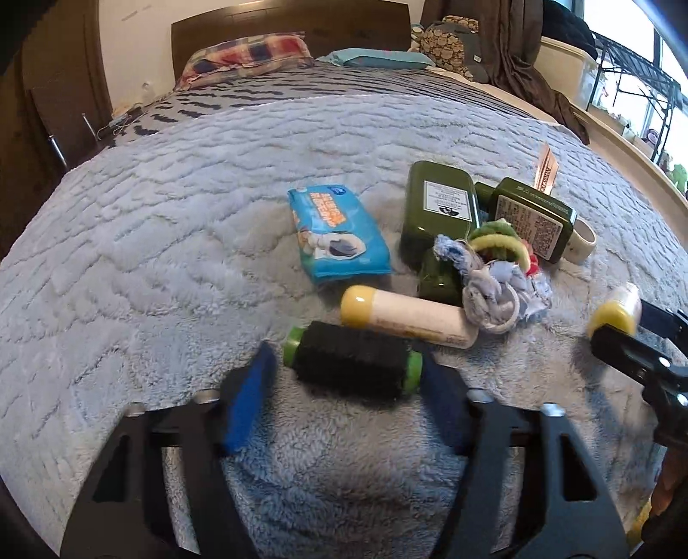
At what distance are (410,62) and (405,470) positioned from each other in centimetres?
155.3

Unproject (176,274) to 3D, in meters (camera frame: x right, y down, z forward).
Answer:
(-0.105, -0.002, 0.143)

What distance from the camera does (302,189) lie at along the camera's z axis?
6.69 inches

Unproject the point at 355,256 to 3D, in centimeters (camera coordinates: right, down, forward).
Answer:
(0.6, -1.1, 13.7)

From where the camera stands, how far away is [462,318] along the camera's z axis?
111 mm

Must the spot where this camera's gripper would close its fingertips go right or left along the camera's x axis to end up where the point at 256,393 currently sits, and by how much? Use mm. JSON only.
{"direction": "left", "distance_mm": 32}

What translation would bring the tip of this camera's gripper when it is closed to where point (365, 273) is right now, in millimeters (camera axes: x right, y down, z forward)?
(10, -37, 2)

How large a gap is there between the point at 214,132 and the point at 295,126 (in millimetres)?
127

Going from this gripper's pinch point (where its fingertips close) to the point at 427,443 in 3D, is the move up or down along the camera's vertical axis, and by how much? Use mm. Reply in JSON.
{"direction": "down", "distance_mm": 33}

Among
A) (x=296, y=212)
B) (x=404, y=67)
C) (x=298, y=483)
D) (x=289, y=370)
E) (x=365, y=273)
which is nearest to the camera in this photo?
(x=298, y=483)

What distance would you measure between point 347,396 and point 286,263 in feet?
0.27

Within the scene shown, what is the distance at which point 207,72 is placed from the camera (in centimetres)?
82.5

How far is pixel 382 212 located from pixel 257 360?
0.13 metres

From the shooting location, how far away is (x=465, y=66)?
1.00 m

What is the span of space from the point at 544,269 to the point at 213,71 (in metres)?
1.38

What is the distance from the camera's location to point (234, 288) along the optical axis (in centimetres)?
13.9

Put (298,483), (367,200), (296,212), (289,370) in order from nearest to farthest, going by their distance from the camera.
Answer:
(298,483)
(289,370)
(296,212)
(367,200)

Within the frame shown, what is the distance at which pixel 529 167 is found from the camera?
0.26 metres

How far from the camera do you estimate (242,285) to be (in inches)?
5.52

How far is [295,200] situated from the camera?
6.43 inches

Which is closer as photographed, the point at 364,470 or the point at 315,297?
the point at 364,470

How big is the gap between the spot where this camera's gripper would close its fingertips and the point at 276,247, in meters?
0.07

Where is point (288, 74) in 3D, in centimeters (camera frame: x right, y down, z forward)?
(-23.3, -83.7, 83.9)

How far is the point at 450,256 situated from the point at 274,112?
406mm

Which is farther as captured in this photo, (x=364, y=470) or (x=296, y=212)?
(x=296, y=212)

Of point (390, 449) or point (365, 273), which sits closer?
point (390, 449)

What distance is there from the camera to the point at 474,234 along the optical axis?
117 millimetres
